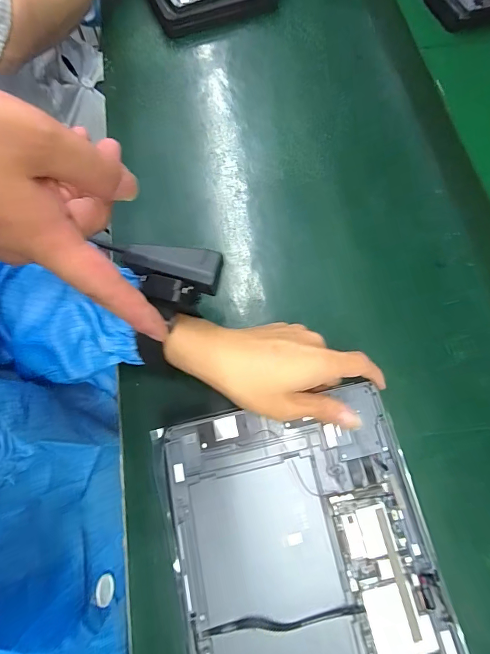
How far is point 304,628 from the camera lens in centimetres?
27.2

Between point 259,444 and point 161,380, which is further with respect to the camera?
point 161,380

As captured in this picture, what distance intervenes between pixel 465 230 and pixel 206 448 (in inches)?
12.48

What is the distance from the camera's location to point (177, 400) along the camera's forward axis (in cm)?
33.3

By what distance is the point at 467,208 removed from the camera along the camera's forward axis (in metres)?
0.36

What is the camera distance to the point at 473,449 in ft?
1.05

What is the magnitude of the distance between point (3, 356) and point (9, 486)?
9.6cm

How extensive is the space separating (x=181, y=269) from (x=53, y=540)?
201 millimetres

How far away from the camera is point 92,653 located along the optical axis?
316mm

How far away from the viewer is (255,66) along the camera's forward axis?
1.335 feet

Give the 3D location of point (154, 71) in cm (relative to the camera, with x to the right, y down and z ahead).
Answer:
(-10.8, -30.7, 40.0)

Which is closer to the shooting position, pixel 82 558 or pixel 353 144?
pixel 82 558

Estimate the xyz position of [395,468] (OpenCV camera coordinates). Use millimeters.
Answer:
(110, 100, 288)

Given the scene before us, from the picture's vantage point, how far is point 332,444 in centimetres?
29.2

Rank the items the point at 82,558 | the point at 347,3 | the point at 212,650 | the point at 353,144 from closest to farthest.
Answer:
the point at 212,650
the point at 82,558
the point at 353,144
the point at 347,3

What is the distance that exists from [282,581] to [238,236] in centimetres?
27.4

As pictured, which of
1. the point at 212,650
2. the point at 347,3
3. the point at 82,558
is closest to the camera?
the point at 212,650

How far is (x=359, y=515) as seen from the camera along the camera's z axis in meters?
0.28

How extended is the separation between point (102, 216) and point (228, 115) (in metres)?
0.26

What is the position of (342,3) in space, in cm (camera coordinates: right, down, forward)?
(13.1, -43.4, 43.5)

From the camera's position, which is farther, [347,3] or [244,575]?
[347,3]

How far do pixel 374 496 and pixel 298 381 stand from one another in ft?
0.34

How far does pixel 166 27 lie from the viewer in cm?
40.6
